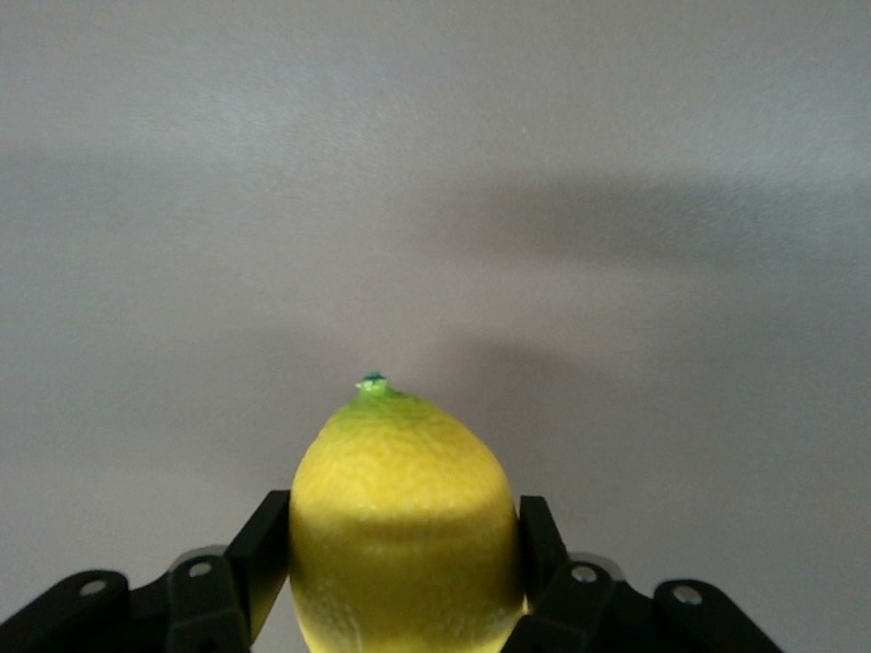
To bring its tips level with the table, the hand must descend 8.4cm.
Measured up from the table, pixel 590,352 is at 0.0cm.
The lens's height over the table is 22.3cm.
